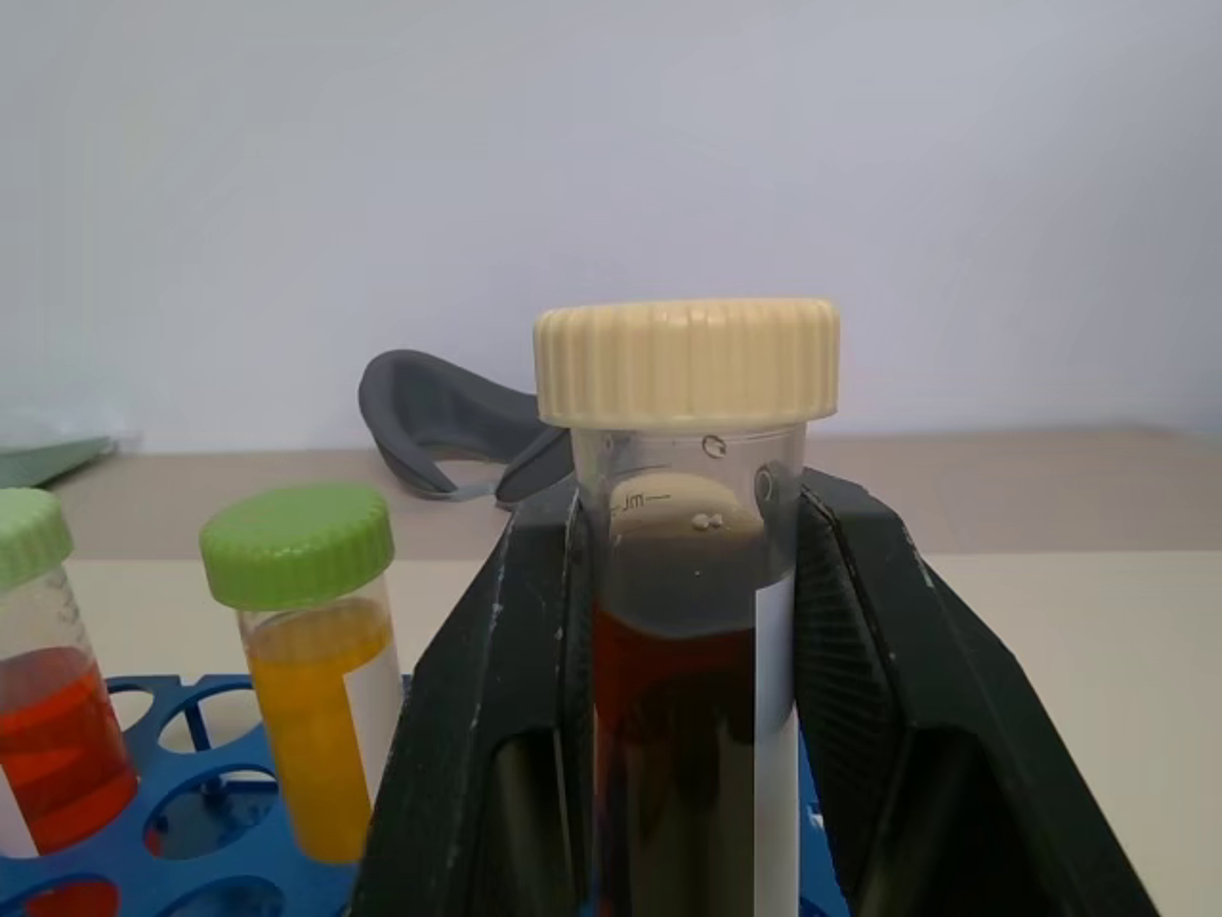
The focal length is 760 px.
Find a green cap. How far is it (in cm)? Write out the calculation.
Location: (294, 545)
Opposite edges: (204, 560), (390, 533)
Size in the image = sqrt((390 - 204)^2 + (560 - 533)^2) = 188 px
Real size ≈ 3.5 cm
Distance = focal length * real size / size in the image = 760 * 3.5 / 188 = 14.1 cm
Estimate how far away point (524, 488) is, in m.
0.461
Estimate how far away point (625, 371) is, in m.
0.074
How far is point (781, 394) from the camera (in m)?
0.074
